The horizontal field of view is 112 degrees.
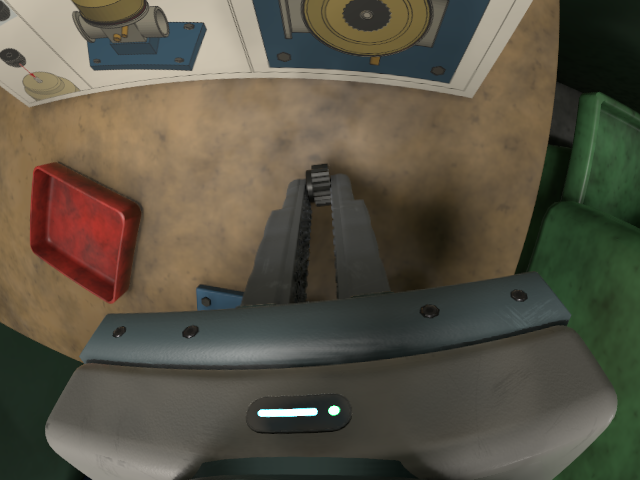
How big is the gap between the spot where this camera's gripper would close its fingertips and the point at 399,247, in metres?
0.087

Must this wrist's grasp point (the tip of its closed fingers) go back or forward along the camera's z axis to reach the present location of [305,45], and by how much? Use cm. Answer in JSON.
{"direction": "back", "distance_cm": 2.8}

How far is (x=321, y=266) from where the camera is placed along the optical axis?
0.870 feet

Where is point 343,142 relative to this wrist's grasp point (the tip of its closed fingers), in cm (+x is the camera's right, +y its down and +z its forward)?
(1.7, -4.2, 2.5)

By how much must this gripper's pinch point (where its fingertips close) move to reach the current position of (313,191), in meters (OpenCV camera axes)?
(-0.004, 0.001, -0.019)

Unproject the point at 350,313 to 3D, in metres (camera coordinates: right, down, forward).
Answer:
(0.007, 0.017, 0.075)

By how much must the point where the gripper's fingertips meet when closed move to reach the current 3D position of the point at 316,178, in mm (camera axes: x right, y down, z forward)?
(-3, -6, -20)

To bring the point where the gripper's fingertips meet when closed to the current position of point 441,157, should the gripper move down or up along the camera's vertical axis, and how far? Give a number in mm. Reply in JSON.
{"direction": "up", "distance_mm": 33}

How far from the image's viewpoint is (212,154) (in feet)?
0.790

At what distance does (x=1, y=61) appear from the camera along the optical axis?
0.491 feet

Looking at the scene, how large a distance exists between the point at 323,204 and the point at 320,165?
24 mm

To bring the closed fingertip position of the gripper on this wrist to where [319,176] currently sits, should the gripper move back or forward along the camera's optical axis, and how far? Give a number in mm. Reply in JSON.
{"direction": "back", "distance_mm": 19}

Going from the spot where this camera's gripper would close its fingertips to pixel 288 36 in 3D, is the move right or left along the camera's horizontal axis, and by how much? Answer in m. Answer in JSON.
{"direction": "left", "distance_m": 0.020}

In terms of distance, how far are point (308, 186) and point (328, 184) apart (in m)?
0.012

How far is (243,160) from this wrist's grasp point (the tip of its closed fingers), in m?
0.076

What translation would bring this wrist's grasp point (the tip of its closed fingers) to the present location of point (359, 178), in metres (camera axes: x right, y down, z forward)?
(0.029, -0.017, 0.033)

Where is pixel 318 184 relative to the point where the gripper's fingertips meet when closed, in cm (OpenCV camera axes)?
(-0.1, -0.3, -2.0)

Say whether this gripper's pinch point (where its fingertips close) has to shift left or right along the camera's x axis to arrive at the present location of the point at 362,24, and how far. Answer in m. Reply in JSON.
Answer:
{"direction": "right", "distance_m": 0.023}

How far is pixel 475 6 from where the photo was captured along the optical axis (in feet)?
0.413
